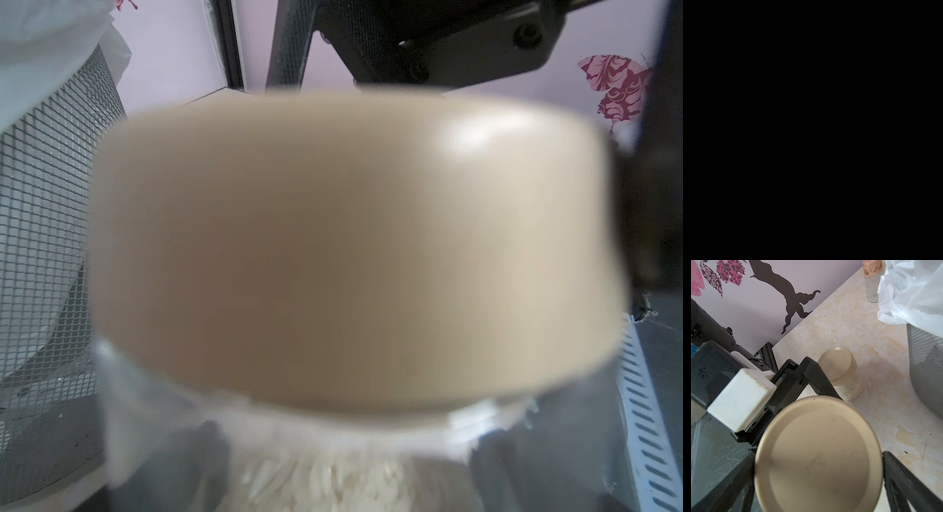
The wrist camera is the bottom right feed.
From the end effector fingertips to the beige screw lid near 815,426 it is 23mm.
